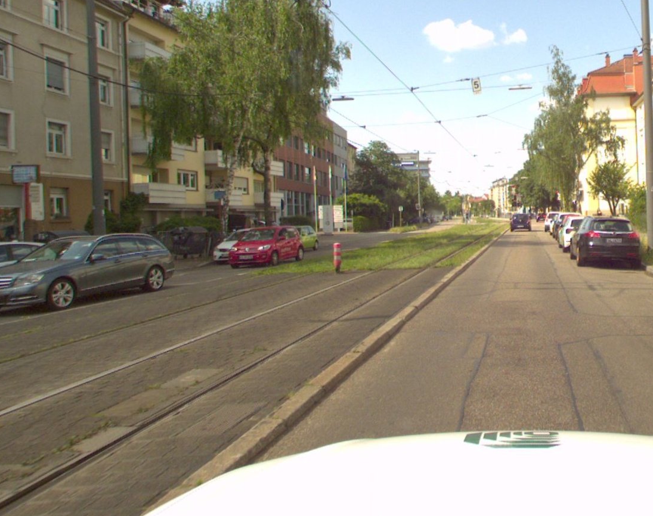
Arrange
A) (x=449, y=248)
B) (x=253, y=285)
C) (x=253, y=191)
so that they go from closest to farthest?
(x=253, y=285)
(x=449, y=248)
(x=253, y=191)

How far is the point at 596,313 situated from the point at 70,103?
32.9 metres

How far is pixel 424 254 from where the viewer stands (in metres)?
20.9

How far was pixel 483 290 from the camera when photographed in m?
11.1

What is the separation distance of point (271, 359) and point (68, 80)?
32.3 m

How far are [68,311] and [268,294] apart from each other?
3.31 meters

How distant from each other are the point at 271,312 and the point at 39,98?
2768 cm

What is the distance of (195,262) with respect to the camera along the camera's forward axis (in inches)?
1061

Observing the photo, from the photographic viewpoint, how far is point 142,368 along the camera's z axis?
699 cm

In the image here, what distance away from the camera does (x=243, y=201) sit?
52425mm

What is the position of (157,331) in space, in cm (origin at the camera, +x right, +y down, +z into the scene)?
(-216, 98, 926)

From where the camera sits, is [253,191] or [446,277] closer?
[446,277]

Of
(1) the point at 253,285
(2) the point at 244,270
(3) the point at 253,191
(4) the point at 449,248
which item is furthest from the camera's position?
(3) the point at 253,191

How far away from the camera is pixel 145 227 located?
124 feet

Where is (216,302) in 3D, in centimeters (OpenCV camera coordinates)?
(-186, 79, 1214)

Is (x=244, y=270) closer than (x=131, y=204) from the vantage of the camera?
Yes

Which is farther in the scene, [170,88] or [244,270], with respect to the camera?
[170,88]

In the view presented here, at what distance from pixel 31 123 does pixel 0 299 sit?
2238 centimetres

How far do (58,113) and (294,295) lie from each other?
26769 millimetres

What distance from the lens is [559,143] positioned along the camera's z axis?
133ft

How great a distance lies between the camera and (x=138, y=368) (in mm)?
7094

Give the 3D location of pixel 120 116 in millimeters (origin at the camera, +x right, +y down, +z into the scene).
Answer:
(-11233, -8317, 38529)

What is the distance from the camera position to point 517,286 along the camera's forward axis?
11428mm
